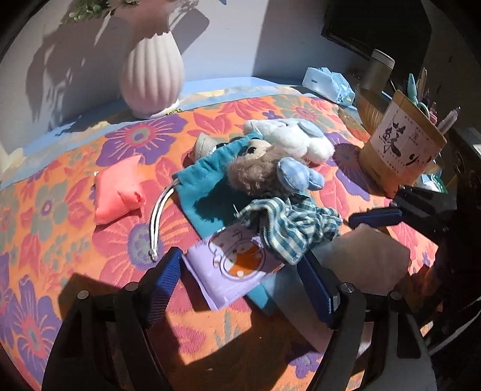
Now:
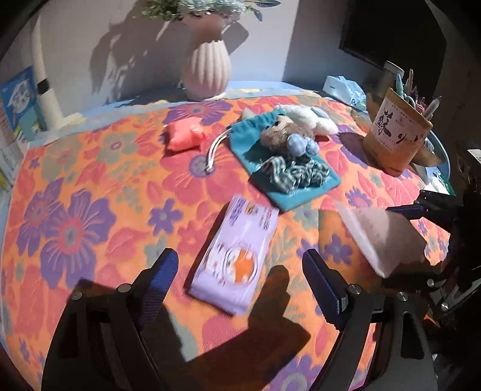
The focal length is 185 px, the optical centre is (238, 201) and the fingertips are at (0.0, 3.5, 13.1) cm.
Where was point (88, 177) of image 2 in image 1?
[26, 258]
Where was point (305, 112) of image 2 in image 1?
[292, 136]
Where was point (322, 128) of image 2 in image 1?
[316, 154]
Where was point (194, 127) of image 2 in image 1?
[124, 185]
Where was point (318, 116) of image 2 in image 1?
[308, 136]
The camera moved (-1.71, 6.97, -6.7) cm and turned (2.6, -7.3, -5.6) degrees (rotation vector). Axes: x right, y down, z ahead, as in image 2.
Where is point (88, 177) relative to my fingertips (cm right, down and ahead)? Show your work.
In image 1: (26, 258)
Lens distortion: too large to triangulate
Depth ≈ 16.9 cm
Right of the camera ≈ -18.4 cm
Down from the camera ≈ -2.9 cm
From the fingertips = (right, down, depth) − fingertips = (-18.4, -2.9, 16.9) − (0.0, 3.5, 13.1) = (-18.4, -6.4, 3.8) cm
Would the fingertips close on that exact spot? no
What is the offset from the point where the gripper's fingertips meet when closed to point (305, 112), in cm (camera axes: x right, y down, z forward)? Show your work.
In image 1: (292, 136)
Lens distortion: too large to triangulate
Depth ≈ 20.4 cm
Right of the camera ≈ 8.4 cm
Down from the camera ≈ -11.2 cm
From the fingertips = (right, down, depth) − fingertips = (8.4, -11.2, 20.4) − (0.0, 3.5, 13.1) = (8.4, -14.7, 7.3) cm
Would the fingertips close on that exact spot? no
